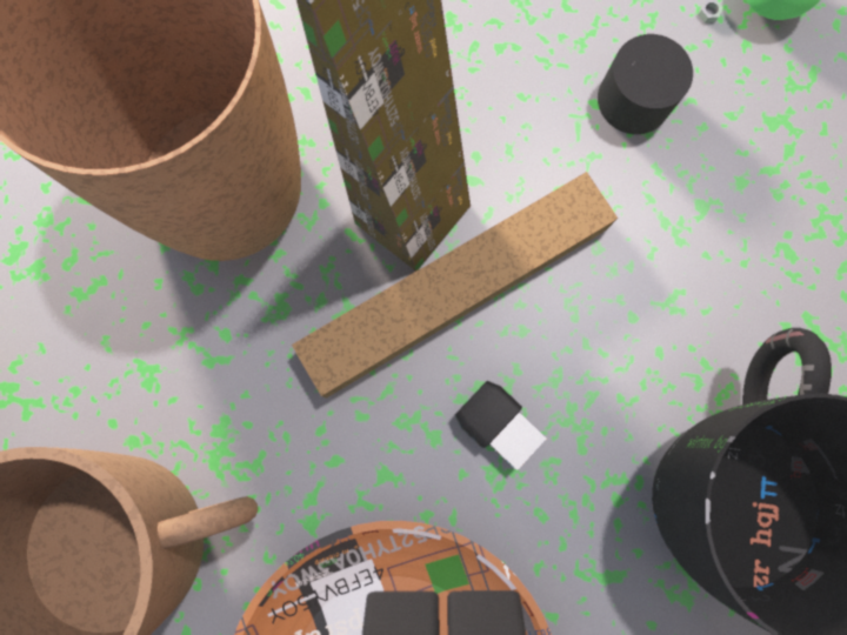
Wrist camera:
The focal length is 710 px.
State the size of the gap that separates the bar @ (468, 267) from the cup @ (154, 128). 0.048 m
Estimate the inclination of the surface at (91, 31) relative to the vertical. 2 degrees
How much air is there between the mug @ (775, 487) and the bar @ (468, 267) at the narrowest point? 0.082 m
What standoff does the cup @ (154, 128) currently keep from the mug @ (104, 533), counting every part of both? 0.083 m
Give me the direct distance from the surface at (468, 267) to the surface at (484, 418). 0.067 m
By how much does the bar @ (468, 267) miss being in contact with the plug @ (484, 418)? 0.032 m
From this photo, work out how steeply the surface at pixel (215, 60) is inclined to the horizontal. 86 degrees
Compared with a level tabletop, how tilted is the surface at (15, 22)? 89 degrees
